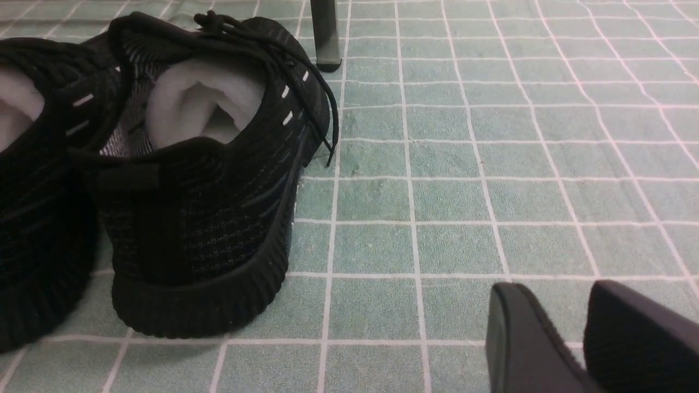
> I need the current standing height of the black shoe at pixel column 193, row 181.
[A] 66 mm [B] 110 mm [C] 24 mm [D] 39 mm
[B]
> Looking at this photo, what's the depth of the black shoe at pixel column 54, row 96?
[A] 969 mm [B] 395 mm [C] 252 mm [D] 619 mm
[C]
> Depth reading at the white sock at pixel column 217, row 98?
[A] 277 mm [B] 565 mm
[A]
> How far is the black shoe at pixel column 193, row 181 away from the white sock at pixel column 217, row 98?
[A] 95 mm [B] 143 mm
[A]
